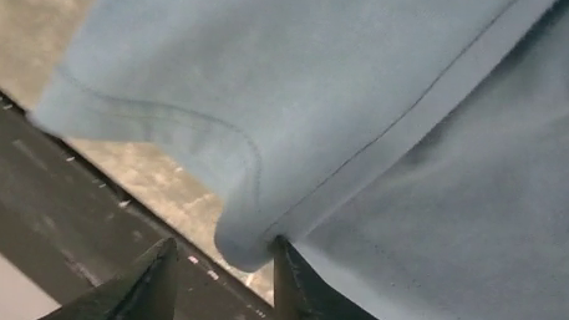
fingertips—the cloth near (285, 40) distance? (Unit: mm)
The cloth near (285, 40) is 64 millimetres away.

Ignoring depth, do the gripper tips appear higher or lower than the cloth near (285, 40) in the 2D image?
The gripper tips are lower in the 2D image.

